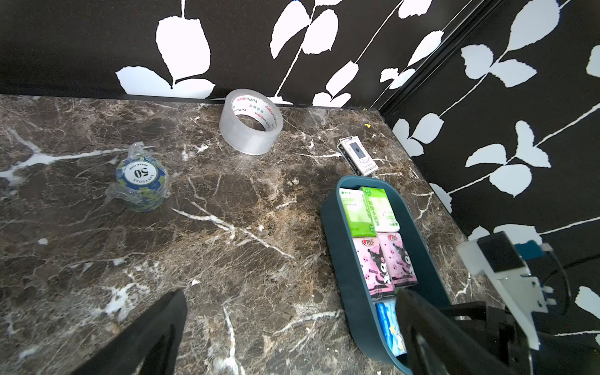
Input: I'm curious how wide the translucent grey tape roll at 251,141 is. [centimeters] Format: JSON
Output: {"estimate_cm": 9.0}
Input: please estimate depth for the translucent grey tape roll at 251,141
[centimeters] Format: JSON
Output: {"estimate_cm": 33.1}
